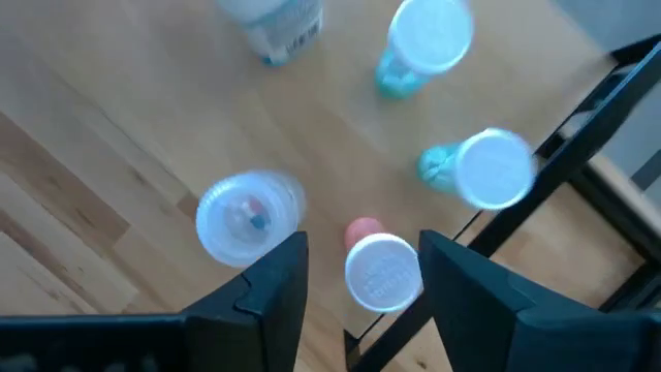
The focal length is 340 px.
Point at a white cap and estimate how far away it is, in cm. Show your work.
Pixel: (494, 163)
Edges: (495, 128), (495, 209)
Apparent size = 209 - 128 = 81 px
Real size ≈ 2.7 cm
Distance from the camera = focal length · real size / apparent size = 340 · 2.7 / 81 = 11.3 cm
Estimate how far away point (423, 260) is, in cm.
10.1
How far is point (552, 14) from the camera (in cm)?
16.7
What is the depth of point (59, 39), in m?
0.164
